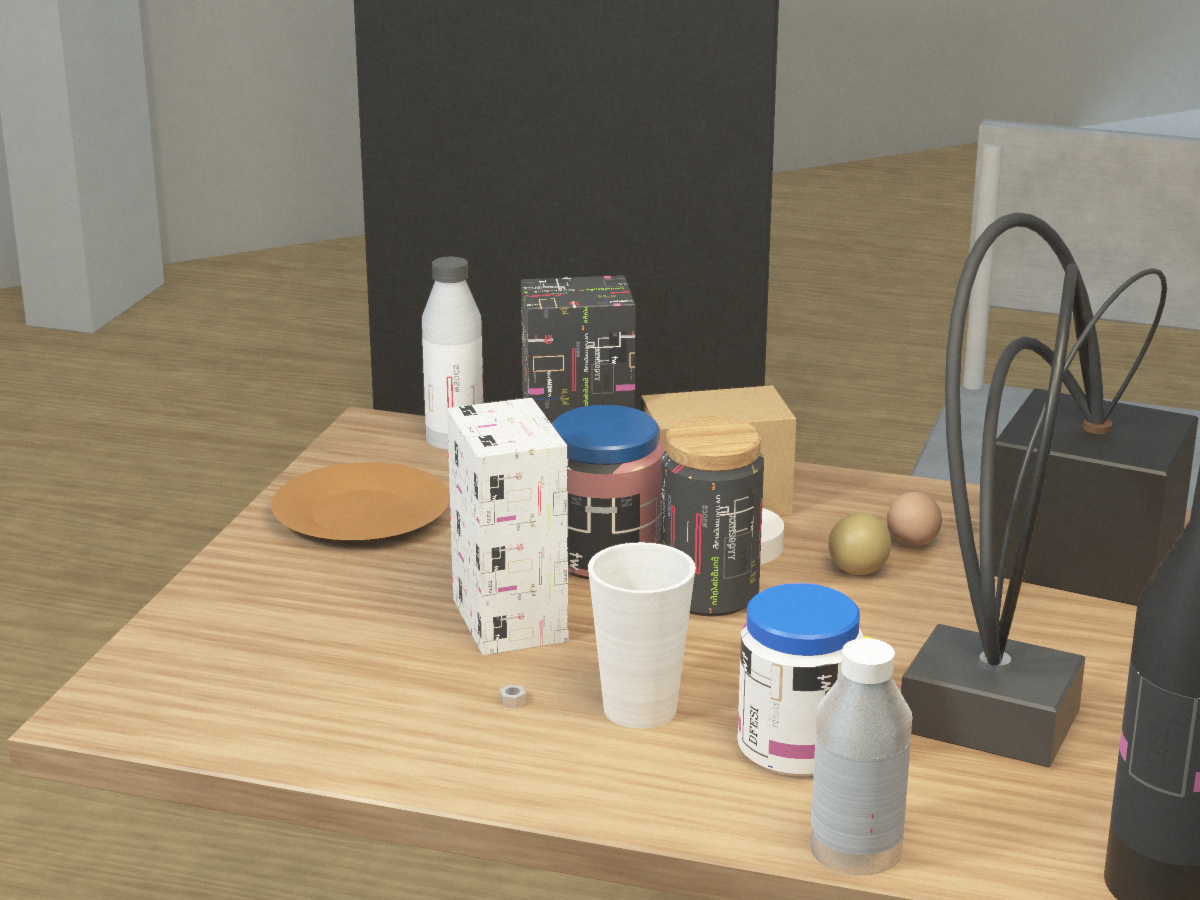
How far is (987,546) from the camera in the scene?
131.9cm

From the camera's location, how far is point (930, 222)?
513.4cm

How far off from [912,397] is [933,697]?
9.231 feet

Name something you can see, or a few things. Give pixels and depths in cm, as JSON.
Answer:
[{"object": "jar", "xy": [790, 671], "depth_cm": 129.9}, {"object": "ball", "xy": [914, 519], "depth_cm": 160.5}]

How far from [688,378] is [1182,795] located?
99.69 inches

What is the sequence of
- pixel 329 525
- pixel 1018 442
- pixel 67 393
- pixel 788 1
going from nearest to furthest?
1. pixel 1018 442
2. pixel 329 525
3. pixel 67 393
4. pixel 788 1

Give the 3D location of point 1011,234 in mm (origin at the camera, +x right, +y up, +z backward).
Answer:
(573, 300, -2896)

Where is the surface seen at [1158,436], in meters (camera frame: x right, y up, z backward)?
(0.417, 0.010, -1.551)

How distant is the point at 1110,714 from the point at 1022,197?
157.4 centimetres

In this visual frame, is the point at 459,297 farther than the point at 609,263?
No

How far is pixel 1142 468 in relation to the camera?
1500 millimetres

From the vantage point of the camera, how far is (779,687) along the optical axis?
4.288 feet

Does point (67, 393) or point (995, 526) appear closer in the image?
point (995, 526)

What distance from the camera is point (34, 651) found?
322.1 centimetres

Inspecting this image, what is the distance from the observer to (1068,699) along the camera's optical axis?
1.360m

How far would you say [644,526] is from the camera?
156.6 cm

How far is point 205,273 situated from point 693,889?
3.715 meters

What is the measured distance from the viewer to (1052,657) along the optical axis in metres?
1.387
